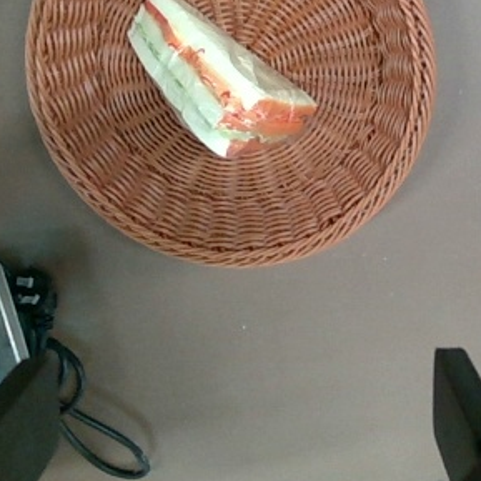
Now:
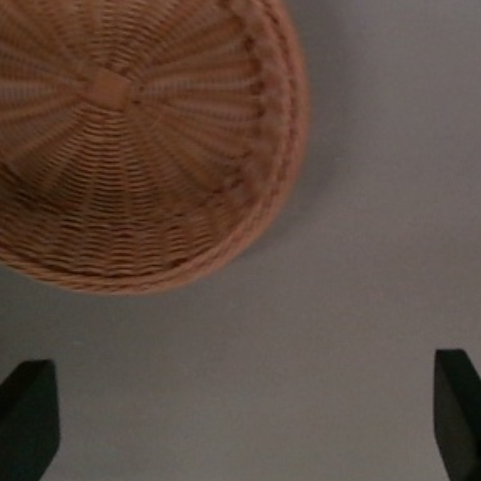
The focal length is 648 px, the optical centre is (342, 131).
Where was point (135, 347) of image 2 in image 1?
[299, 319]
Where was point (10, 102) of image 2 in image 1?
[146, 103]
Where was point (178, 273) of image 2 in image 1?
[338, 228]
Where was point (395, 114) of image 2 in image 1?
out of view
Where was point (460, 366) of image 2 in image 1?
on the gripper
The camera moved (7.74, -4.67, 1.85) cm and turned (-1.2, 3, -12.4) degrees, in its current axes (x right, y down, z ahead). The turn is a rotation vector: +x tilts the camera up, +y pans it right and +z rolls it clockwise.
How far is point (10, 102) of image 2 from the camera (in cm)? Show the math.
In image 1: (146, 103)
Lens distortion: small
With the camera's turn undone = (146, 103) rotated by (1.2, -3, 12.4) degrees = (121, 43)
Parallax in x = 121 - 10 = 111 px
Pixels from centre = 121 - 342 = -221 px
Depth = (focal length × move right - pixels from centre × move ahead) / parallax = (648 × 7.74 - (-221) × 1.85) / 111 = (5015.52 - (-408.85)) / 111 = 5424.37 / 111 = 48.9 cm
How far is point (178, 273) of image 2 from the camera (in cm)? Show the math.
In image 1: (338, 228)
Lens distortion: small
With the camera's turn undone = (338, 228) rotated by (1.2, -3, 12.4) degrees = (285, 208)
Parallax in x = 285 - 178 = 107 px
Pixels from centre = 285 - 342 = -57 px
Depth = (focal length × move right - pixels from centre × move ahead) / parallax = (648 × 7.74 - (-57) × 1.85) / 107 = (5015.52 - (-105.45)) / 107 = 5120.97 / 107 = 47.9 cm
